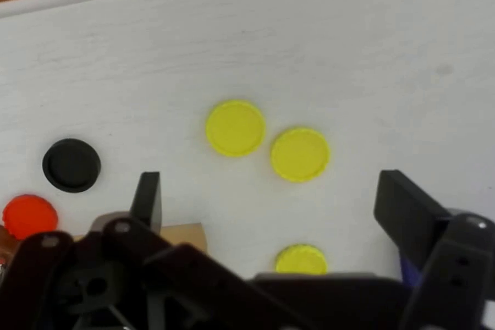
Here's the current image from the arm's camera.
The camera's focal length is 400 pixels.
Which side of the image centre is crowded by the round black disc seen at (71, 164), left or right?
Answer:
left
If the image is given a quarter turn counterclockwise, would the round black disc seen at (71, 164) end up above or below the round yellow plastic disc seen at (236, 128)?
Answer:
below
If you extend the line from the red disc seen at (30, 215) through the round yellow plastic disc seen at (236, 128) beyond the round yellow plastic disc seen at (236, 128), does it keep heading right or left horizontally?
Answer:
right
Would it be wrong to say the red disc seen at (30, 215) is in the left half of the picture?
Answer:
no
